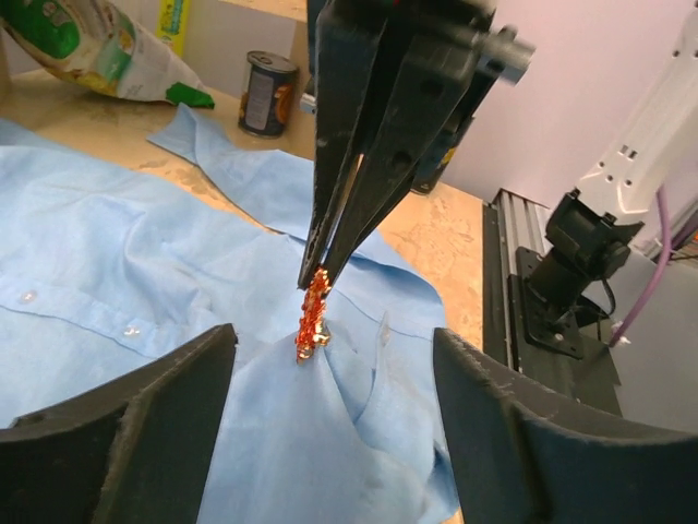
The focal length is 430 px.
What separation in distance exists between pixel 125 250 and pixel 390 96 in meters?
0.325

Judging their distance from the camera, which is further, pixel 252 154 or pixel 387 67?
pixel 252 154

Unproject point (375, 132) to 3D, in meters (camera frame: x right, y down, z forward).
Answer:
(0.007, -0.051, 0.163)

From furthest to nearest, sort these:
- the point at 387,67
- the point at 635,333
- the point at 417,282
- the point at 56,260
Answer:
the point at 635,333 → the point at 417,282 → the point at 56,260 → the point at 387,67

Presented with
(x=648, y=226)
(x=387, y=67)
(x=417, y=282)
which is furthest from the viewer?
(x=648, y=226)

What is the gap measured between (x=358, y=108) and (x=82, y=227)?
0.347 meters

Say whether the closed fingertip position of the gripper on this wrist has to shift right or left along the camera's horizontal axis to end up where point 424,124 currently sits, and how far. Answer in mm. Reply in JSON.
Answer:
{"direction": "right", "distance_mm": 32}

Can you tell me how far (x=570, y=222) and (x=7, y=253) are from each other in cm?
55.4

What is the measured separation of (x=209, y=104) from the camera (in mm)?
682

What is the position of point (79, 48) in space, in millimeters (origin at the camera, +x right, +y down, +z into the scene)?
(-340, -266, 515)

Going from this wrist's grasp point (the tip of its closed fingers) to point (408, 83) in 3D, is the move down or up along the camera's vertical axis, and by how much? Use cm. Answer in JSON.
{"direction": "up", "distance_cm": 8.4}

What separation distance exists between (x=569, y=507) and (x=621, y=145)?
45.7 centimetres

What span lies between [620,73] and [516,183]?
226 mm

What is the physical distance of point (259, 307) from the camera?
39.7 cm

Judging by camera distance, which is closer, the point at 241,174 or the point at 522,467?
the point at 522,467

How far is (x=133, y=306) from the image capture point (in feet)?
1.167

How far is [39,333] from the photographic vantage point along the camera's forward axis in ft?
1.031

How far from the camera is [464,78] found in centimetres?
13.3

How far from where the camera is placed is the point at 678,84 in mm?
369

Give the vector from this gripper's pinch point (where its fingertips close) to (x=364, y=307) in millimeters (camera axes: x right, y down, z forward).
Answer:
(17, 19, 293)

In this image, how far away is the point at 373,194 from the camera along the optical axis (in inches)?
6.88

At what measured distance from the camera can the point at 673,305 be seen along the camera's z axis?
64.5 cm

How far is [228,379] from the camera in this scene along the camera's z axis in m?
0.141

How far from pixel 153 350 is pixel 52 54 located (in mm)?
418

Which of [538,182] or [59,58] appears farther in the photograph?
[538,182]

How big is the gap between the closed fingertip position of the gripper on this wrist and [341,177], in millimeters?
66

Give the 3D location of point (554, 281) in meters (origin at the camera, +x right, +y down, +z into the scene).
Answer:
(0.243, 0.019, 0.518)
